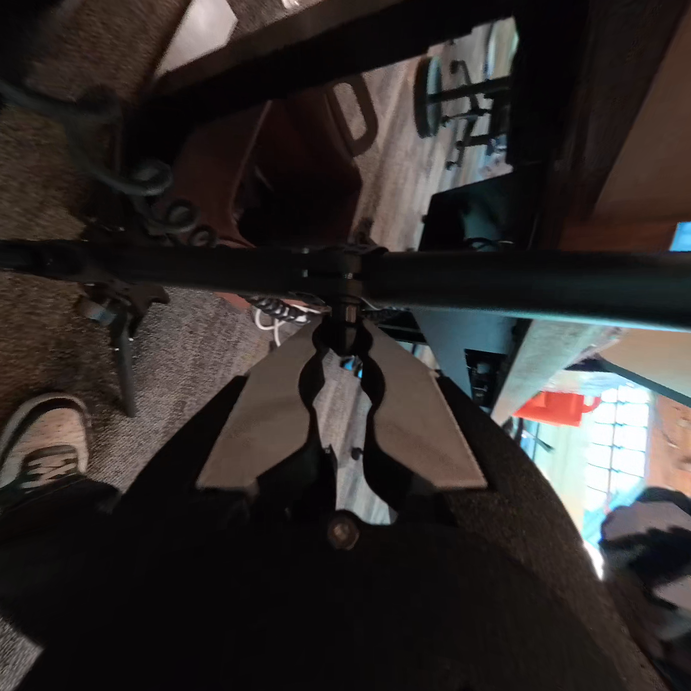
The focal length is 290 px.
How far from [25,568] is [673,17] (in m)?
0.67

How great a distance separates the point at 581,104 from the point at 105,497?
67.9cm

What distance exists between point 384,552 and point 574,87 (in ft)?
0.51

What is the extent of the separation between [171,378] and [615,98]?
2.487 ft

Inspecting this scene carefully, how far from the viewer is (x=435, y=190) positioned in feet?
7.61

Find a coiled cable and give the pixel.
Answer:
(276, 308)

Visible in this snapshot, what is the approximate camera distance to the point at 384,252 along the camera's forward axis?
12.6 centimetres

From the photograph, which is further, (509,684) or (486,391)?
(486,391)

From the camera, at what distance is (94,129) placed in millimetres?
479

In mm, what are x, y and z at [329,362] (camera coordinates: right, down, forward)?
(-69, 74, 1277)

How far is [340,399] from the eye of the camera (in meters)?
1.43

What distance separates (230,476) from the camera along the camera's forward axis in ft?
0.21

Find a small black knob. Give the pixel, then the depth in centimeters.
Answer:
[346,316], 12.2 centimeters

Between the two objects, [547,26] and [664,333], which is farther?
[664,333]

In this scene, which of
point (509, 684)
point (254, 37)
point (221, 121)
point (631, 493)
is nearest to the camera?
point (509, 684)

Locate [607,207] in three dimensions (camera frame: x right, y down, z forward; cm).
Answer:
(8.1, -4.3, 9.0)

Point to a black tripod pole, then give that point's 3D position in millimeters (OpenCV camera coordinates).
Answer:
(523, 284), at (62, -21, 101)

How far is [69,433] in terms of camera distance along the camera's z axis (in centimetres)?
47.2

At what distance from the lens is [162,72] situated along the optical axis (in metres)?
0.53

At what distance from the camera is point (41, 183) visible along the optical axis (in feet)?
1.43
